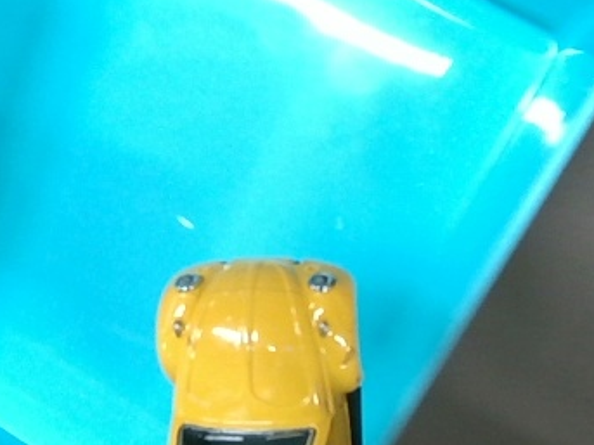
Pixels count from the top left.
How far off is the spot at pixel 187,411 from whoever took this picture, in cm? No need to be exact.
14 cm, roughly.
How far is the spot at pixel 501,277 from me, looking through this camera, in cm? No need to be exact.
It's about 30 cm away.
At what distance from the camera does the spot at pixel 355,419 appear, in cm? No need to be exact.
I'd say 16 cm.
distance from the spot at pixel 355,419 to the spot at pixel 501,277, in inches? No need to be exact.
Approximately 6 in.
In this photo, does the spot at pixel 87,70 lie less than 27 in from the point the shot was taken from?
Yes
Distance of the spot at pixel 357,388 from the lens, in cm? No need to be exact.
Looks like 15 cm.
